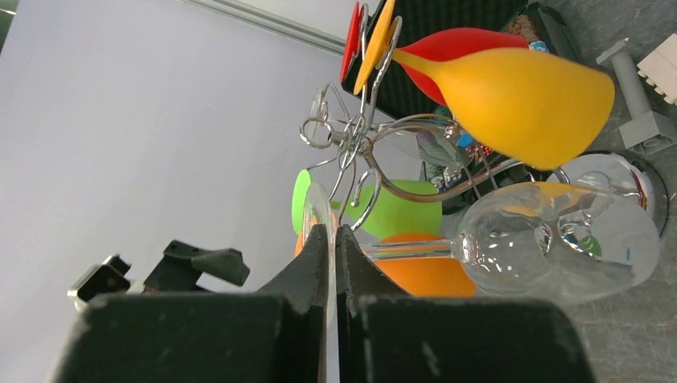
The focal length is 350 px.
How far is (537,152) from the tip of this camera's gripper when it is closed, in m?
0.186

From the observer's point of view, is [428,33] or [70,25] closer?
[428,33]

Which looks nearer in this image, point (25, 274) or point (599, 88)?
point (599, 88)

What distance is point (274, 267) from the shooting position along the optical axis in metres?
0.809

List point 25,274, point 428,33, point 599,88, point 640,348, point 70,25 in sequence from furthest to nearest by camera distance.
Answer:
1. point 70,25
2. point 25,274
3. point 428,33
4. point 640,348
5. point 599,88

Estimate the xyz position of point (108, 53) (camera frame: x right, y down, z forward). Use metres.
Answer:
(-0.492, -0.300, 0.738)

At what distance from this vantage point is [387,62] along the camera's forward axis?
236 millimetres

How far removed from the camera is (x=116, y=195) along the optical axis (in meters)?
0.725

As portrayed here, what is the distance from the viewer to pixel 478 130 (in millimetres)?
256

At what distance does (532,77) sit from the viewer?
0.771 ft

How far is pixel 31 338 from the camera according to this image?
0.667 metres

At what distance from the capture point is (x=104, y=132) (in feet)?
2.384

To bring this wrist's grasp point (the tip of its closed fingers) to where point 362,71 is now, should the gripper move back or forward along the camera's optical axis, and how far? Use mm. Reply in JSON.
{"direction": "forward", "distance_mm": 99}

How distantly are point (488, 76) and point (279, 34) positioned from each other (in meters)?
0.728

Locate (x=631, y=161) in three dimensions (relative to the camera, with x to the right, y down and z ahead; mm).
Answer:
(327, -34, 378)

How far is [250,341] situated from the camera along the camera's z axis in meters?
0.032

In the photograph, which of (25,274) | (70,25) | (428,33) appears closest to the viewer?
(428,33)

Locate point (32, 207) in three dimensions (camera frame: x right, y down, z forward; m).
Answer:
(-0.606, 0.029, 0.680)

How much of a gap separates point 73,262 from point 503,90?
822mm

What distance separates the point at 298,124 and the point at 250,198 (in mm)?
214

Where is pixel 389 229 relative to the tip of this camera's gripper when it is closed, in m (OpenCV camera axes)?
(0.062, 0.026, 0.250)

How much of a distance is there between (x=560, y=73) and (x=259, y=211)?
0.676 m

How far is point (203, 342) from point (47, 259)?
870 mm

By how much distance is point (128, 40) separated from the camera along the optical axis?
29.56 inches

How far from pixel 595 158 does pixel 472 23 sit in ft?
1.055

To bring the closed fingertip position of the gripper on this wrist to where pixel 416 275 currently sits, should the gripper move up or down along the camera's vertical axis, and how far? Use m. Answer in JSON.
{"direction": "down", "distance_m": 0.061}

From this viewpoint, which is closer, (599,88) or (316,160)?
(599,88)
